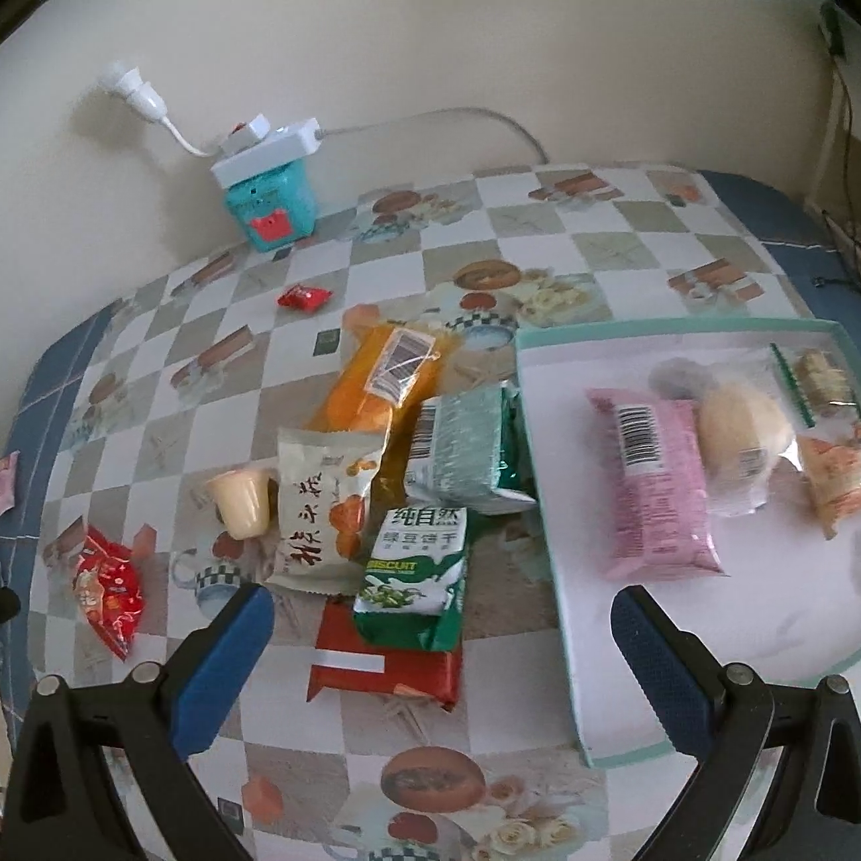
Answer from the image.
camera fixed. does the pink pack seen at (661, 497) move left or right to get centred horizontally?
left

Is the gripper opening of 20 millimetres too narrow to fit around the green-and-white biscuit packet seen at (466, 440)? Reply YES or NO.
YES

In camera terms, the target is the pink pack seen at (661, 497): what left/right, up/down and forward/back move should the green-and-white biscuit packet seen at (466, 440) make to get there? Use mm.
right by 87 / down by 27 / back by 34

